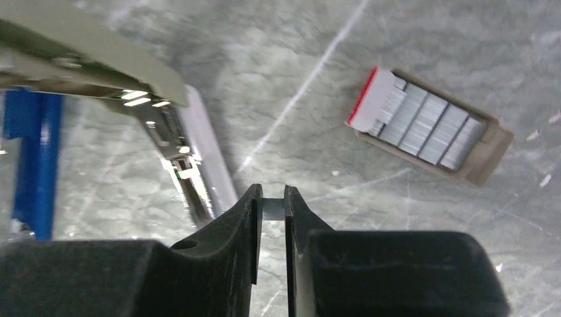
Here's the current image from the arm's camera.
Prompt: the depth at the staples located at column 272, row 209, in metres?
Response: 0.144 metres

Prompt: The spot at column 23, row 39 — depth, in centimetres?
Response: 7.1 centimetres

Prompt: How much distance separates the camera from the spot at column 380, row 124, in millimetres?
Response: 167 millimetres

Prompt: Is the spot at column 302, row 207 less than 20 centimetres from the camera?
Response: Yes

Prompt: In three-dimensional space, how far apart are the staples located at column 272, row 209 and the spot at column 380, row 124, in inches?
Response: 3.1 inches

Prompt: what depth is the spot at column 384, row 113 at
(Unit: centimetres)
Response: 15.8 centimetres

